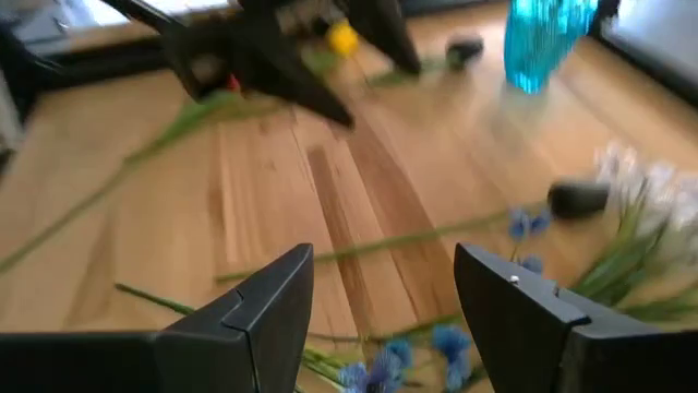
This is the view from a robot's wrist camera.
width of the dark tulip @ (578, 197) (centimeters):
3.1
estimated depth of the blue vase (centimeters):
35.6
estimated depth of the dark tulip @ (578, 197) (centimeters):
28.4
